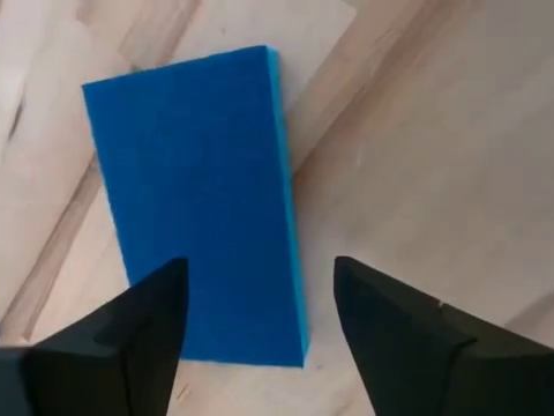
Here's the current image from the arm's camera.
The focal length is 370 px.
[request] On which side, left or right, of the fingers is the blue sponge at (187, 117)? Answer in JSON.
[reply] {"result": "left"}
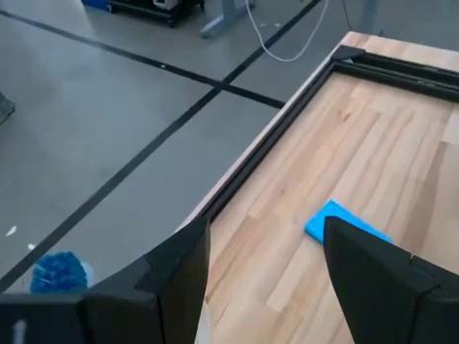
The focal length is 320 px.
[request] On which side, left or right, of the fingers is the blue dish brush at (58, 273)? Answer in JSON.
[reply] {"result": "left"}
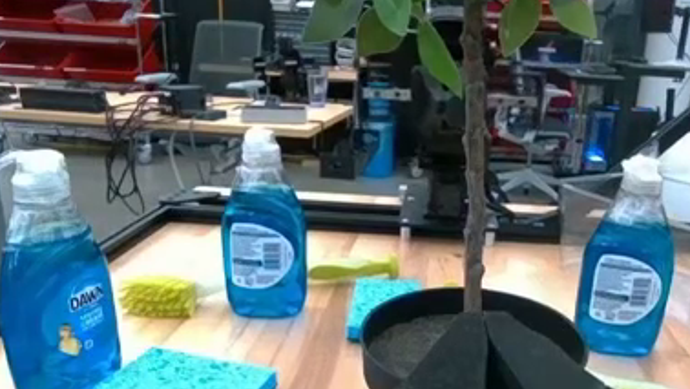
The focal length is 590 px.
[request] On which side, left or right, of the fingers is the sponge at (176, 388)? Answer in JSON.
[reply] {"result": "left"}
